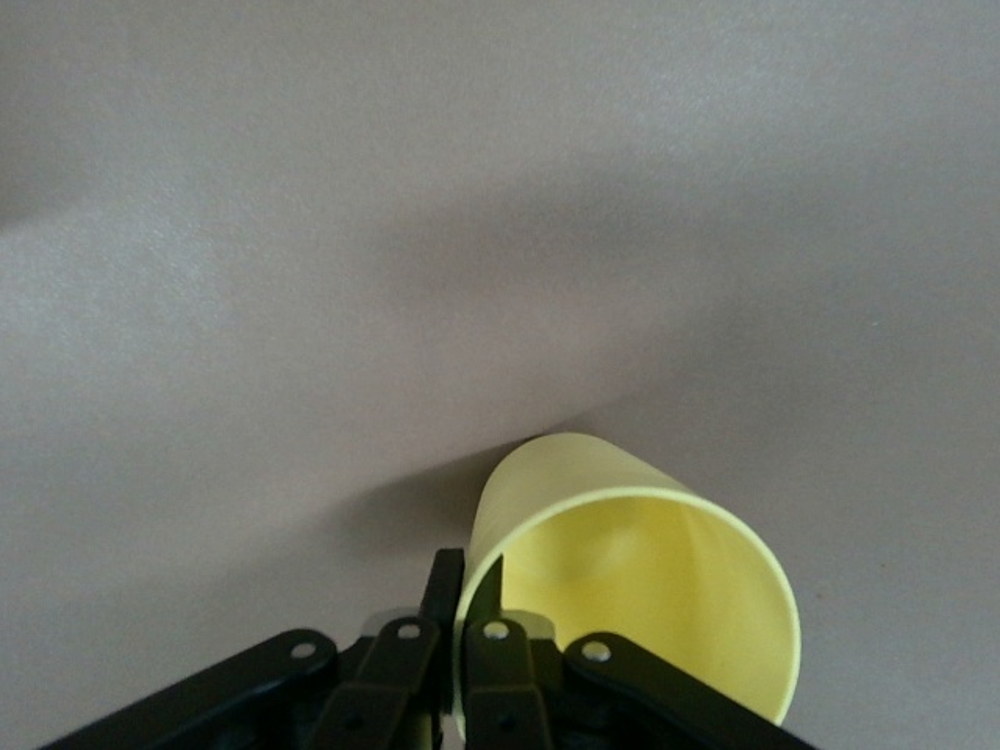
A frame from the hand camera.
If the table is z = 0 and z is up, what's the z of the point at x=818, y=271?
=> 0 centimetres.
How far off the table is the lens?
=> 19 centimetres.
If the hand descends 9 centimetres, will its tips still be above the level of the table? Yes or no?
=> No.
